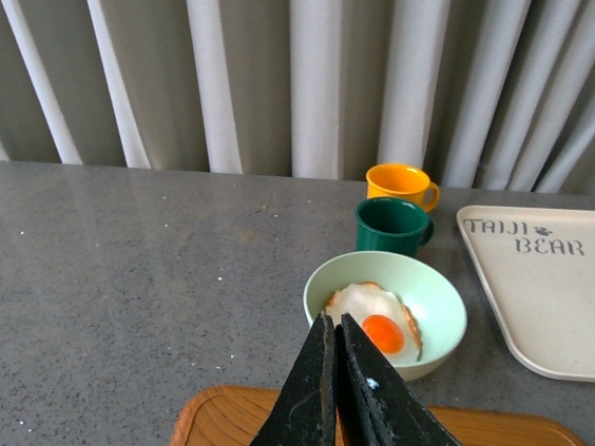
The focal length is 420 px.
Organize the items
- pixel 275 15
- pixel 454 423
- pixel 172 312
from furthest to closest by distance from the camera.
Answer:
pixel 275 15, pixel 172 312, pixel 454 423

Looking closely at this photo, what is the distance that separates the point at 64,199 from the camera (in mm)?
582

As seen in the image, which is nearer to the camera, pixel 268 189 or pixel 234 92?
pixel 234 92

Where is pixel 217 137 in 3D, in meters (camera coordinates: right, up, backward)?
(-0.115, 0.123, -0.614)

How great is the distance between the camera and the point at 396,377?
0.247ft

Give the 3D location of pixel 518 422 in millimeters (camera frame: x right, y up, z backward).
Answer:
(158, -142, -294)

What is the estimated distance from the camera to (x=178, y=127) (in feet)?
2.106

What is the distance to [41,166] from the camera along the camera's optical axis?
0.673m

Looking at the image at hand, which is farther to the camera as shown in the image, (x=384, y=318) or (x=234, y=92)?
(x=234, y=92)

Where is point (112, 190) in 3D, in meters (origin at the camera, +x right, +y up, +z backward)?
(-0.268, 0.047, -0.607)

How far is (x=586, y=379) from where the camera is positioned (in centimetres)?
33.1

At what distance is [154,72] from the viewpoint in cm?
57.8

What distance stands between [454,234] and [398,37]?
0.252 metres

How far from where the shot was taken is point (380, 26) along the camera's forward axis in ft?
1.756

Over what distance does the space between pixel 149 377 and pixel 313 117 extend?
0.387 metres

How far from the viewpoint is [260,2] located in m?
0.529

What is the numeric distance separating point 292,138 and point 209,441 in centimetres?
44.1

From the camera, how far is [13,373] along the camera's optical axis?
13.21 inches

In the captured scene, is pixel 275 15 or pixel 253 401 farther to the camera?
pixel 275 15

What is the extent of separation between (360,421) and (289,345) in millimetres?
301

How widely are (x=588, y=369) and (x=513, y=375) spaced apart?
0.067 meters

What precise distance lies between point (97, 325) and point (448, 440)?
0.388 m

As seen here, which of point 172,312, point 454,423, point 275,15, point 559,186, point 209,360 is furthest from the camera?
point 559,186
